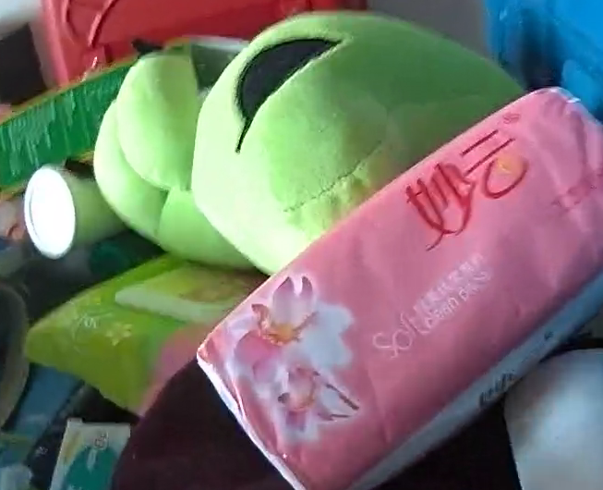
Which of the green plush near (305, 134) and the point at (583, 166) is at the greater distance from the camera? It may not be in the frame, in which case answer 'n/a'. the green plush near (305, 134)
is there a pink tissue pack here yes
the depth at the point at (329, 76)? 0.170m
